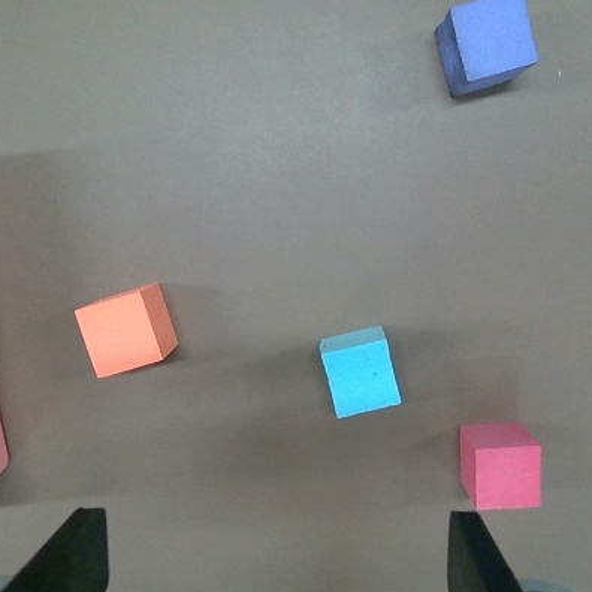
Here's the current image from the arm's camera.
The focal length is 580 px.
Once the photo is flipped top to bottom, which side of the frame holds the orange cube near 127,332, left or right?
Answer: left
If a scanner moves across this frame right to left, which of the block near 483,36 or the orange cube near 127,332 gets scanned earlier?
Answer: the block
To drag the block near 483,36 away from the centre of the photo, which way should it be pulled, right or left?
Answer: right
